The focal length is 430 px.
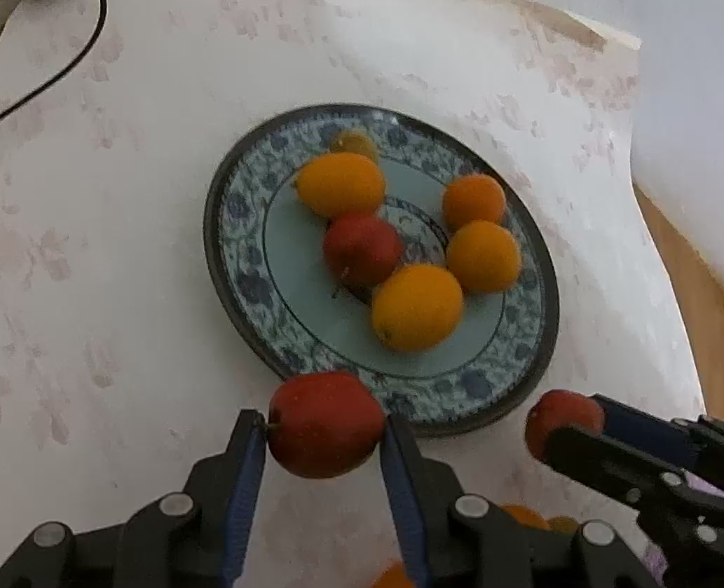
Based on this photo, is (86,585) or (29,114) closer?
(86,585)

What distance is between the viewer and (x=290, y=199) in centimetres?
19.5

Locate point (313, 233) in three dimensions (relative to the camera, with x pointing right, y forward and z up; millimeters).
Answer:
(-21, 191, 27)

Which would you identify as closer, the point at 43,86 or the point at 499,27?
the point at 43,86

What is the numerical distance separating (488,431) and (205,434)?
122 millimetres

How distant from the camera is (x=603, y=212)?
30.8 cm

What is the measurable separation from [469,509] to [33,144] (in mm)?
245

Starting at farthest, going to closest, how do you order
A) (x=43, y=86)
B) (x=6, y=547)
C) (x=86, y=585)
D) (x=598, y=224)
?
(x=598, y=224), (x=43, y=86), (x=6, y=547), (x=86, y=585)

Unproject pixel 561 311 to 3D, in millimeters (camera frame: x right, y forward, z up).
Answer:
(118, 233, -9)

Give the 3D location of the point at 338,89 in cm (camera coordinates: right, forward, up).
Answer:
(-1.3, 25.9, 13.5)

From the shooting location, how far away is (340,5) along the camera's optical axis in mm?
306

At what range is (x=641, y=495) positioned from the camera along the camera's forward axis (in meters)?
0.103

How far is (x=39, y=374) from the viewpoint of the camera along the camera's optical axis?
12.5 centimetres

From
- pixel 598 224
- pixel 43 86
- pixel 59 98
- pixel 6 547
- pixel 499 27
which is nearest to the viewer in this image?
pixel 6 547

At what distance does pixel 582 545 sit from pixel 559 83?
0.390m

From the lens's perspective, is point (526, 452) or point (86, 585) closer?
point (86, 585)

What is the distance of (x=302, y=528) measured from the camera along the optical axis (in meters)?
0.137

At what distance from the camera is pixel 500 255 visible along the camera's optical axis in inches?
7.34

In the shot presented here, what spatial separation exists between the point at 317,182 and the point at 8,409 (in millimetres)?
156

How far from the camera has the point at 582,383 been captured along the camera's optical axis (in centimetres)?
21.5

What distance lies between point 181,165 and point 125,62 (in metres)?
0.098

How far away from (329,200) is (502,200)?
9.3 centimetres

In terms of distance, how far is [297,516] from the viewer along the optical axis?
13.8 cm
